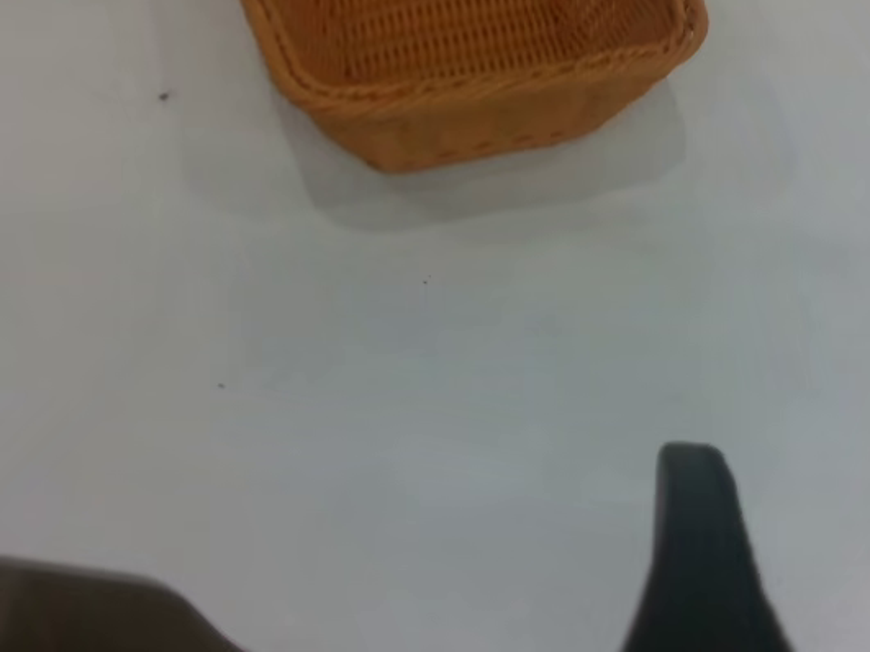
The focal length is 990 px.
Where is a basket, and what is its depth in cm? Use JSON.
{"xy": [451, 4], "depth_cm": 54.8}
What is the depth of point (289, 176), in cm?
50.4
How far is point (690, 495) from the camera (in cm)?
10.8
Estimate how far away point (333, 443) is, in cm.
43.8
